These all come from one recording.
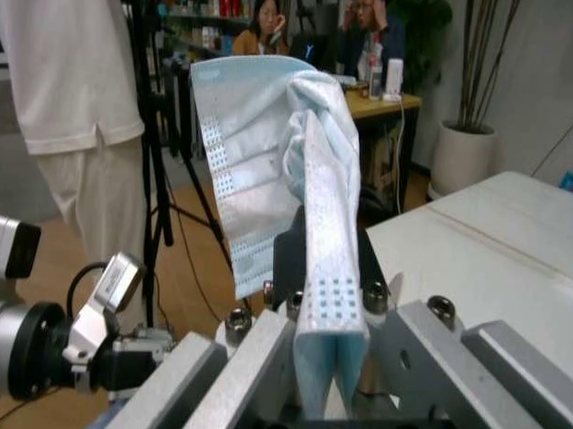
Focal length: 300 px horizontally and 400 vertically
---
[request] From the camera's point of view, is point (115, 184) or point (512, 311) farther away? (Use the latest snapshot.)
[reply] Point (115, 184).
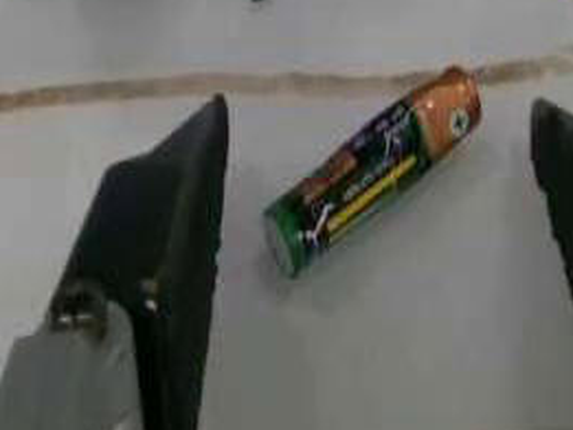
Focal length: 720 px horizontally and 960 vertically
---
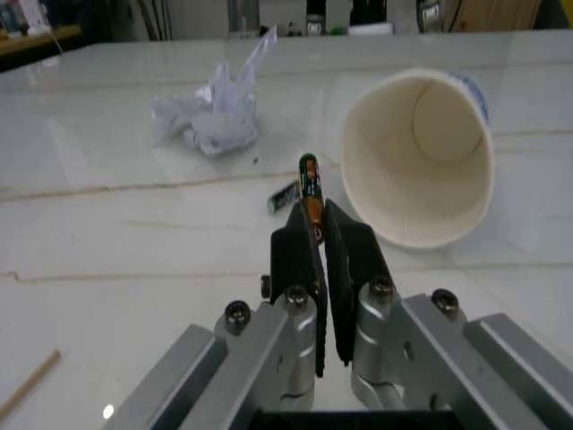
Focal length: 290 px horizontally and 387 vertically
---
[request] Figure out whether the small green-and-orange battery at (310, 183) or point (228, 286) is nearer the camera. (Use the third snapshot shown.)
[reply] The small green-and-orange battery at (310, 183).
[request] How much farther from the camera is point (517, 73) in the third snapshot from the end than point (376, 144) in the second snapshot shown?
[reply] 204.2 cm.
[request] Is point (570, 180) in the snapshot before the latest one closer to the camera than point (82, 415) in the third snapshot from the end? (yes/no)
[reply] Yes.
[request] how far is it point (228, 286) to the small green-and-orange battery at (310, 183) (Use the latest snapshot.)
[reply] 7.6 cm.
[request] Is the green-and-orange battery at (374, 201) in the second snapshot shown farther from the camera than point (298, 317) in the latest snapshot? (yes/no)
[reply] Yes.
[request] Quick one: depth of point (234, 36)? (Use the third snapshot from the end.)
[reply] 282.4 cm.
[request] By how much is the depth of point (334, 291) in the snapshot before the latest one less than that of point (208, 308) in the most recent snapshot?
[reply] 5.7 cm.
